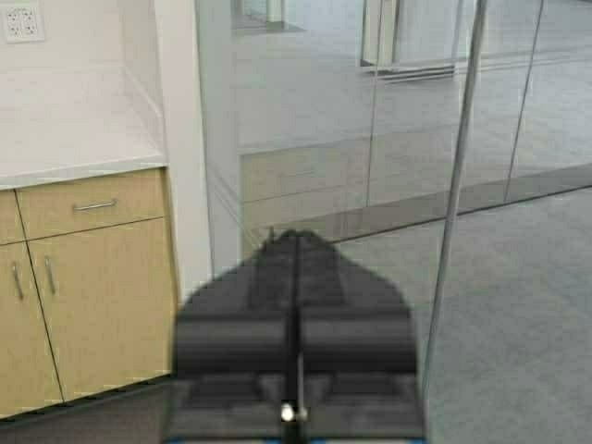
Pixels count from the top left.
quick q: point [101, 321] farther from cam than point [74, 169]?
yep
I'm wondering how far point [184, 99] is from point [157, 157].
0.16m
Range to point [184, 99]?
1.36m
What is the distance between the camera and point [176, 61]?
1.32m
Point [147, 44] is how far from the camera?
1.40m
Where along the depth axis is point [157, 157], counting from the camera?
1.42m
